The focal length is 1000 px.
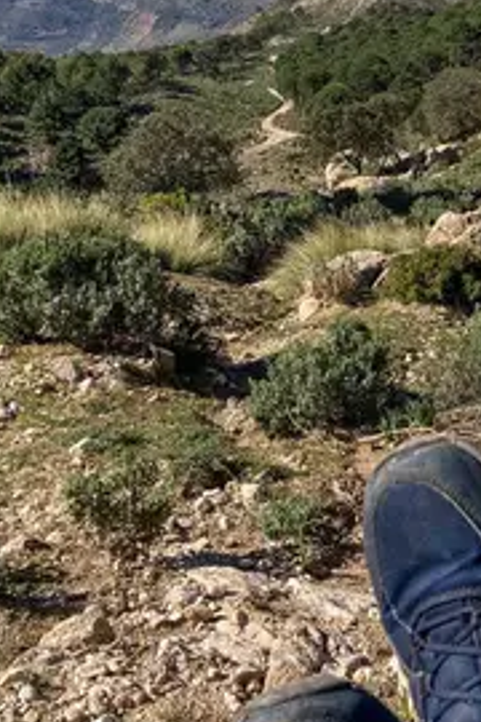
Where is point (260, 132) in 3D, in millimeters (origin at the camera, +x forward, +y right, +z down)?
(63751, 1267, -14831)

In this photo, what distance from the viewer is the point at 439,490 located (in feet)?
7.53

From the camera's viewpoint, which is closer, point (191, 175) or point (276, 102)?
point (191, 175)

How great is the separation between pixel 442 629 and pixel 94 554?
2.35 m

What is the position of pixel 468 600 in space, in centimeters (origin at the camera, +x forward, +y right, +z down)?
(220, 50, 51)

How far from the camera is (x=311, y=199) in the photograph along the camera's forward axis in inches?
526

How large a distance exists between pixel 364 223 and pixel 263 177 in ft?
116

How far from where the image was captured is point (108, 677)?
11.2ft

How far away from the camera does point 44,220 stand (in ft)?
32.4

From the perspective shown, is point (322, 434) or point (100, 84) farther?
point (100, 84)

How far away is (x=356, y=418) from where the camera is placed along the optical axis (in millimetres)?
5610

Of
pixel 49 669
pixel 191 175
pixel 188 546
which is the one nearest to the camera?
pixel 49 669

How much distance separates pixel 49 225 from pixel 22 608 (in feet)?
20.4

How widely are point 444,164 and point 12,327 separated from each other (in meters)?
39.6

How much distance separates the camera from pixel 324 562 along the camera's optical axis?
13.9ft

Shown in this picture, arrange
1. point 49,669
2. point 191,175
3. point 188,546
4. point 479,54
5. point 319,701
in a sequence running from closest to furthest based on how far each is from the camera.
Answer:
point 319,701 < point 49,669 < point 188,546 < point 191,175 < point 479,54

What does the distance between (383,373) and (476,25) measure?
7376cm

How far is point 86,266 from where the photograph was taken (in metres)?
6.94

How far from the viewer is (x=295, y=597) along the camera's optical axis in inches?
152

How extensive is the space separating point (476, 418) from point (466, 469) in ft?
10.4

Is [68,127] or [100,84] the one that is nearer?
[68,127]

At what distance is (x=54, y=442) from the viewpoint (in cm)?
531

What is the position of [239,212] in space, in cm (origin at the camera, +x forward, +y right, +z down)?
(1175, -1, -176)
